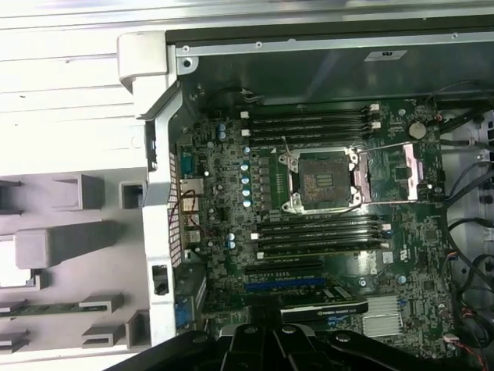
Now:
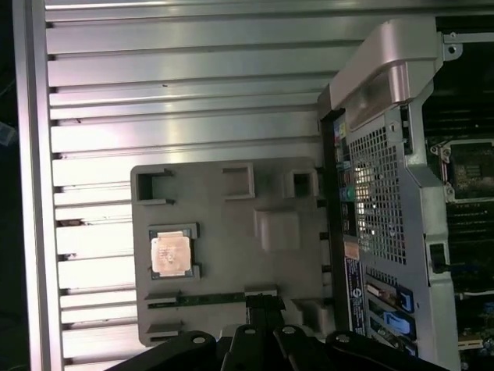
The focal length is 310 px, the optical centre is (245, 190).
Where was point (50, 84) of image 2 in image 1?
out of view
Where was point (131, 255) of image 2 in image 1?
out of view
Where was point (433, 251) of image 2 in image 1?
[158, 272]
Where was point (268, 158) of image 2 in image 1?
[116, 168]
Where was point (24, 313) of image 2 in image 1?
out of view
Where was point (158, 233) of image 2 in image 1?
[0, 243]
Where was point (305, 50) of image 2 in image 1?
hidden
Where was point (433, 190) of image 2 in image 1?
[155, 209]
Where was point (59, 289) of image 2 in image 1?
out of view
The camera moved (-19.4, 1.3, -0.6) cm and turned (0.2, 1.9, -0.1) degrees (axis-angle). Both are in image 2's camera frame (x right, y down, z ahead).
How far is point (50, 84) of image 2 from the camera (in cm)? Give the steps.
Match in image 1: out of view, so can't triangulate
Depth by eye: about 36.3 cm
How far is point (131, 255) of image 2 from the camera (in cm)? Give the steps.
Match in image 1: out of view, so can't triangulate
Depth by eye: about 36.0 cm
